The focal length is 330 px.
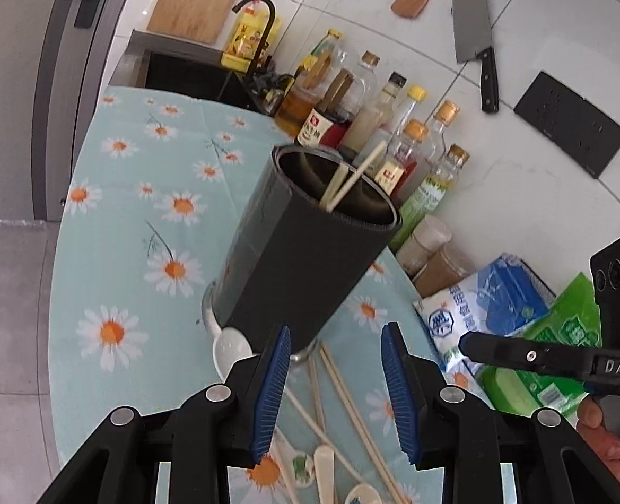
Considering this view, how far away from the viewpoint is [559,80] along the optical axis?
1.088 feet

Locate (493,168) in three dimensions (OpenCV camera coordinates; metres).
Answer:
(0.282, -0.131, 0.440)

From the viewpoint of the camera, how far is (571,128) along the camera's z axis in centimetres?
32.5

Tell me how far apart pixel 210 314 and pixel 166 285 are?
0.176ft

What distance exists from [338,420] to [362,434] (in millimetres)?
26

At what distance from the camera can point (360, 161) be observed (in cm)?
59.1

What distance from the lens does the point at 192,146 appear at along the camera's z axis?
495mm

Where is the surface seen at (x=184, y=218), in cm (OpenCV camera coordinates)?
(-14.9, -3.9, 36.7)

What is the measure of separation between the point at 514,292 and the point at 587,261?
0.384 feet

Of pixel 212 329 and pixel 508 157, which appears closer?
pixel 212 329

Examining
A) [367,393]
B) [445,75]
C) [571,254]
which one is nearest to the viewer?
[367,393]

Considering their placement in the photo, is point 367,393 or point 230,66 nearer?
point 367,393

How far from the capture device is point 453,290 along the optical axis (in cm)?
41.1

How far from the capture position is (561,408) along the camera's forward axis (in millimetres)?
297

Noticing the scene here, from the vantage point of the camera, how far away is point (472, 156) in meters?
0.470

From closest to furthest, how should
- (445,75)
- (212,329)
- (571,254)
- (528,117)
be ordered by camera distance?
(212,329)
(571,254)
(528,117)
(445,75)

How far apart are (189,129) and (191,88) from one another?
57.2cm

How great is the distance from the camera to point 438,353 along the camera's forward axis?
1.292 feet

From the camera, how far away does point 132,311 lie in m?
0.252

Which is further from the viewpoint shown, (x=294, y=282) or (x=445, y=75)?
(x=445, y=75)

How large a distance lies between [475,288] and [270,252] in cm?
31.3

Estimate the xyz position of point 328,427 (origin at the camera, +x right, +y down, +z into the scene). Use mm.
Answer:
(13, 152, 256)

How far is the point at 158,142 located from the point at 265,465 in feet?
1.511
